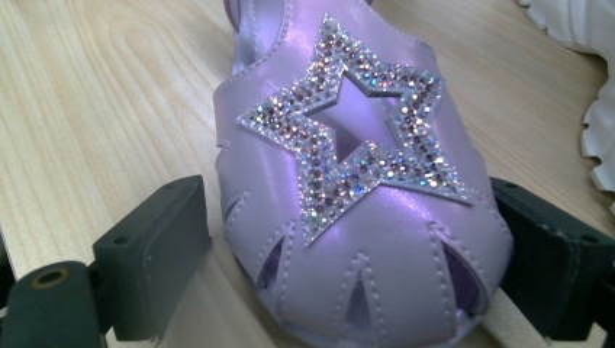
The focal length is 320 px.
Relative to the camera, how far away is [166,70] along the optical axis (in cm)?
13.8

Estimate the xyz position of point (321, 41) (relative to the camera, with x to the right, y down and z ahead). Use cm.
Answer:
(0.3, -2.9, 6.9)

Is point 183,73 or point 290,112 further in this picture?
point 183,73

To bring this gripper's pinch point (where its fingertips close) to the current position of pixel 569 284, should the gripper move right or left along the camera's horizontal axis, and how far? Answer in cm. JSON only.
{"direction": "right", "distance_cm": 3.8}

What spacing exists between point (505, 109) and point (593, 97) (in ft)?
0.125

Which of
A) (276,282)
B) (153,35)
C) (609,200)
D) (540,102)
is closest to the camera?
(276,282)

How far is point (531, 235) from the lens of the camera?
64 millimetres

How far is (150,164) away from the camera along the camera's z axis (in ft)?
0.377

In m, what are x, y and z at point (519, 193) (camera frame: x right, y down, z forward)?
(0.050, 0.005, 0.074)

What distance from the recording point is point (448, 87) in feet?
0.432

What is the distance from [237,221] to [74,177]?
8.4cm

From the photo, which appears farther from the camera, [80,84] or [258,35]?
[80,84]

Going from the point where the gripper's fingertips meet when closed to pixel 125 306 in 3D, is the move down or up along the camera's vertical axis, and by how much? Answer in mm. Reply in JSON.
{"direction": "down", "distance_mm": 19}

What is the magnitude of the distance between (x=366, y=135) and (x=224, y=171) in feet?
0.101

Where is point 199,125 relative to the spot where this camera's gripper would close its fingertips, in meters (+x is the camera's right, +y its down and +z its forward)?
(-0.051, -0.025, 0.011)

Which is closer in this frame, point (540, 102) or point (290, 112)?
point (290, 112)

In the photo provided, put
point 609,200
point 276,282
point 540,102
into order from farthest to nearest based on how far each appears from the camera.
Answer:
point 540,102 → point 609,200 → point 276,282

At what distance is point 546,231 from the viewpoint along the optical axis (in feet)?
0.198

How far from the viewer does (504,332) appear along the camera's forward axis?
8.7 centimetres

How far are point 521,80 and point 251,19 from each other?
120 mm

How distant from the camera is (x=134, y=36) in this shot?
14.9cm

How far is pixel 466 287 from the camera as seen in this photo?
6.0cm

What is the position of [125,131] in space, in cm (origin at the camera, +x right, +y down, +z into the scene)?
(-7.1, -1.6, 12.2)

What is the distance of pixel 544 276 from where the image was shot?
61 millimetres

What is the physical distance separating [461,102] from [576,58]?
0.061 m

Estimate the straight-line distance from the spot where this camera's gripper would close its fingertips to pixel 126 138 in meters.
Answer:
0.081

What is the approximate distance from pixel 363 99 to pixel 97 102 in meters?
0.118
